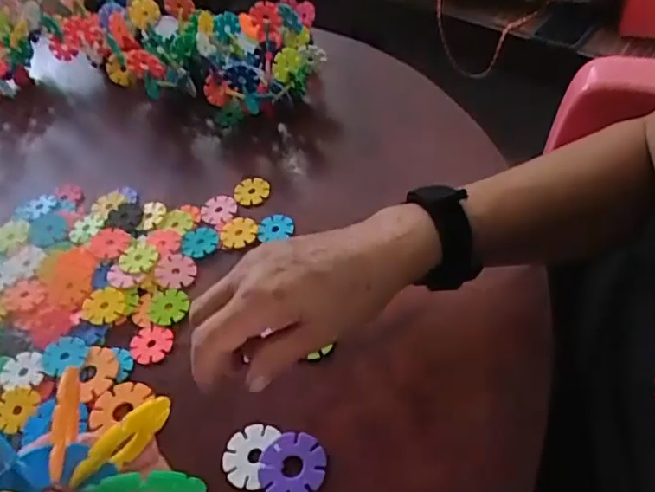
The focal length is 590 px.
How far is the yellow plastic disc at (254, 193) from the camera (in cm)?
54.1
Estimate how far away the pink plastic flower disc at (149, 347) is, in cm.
45.1
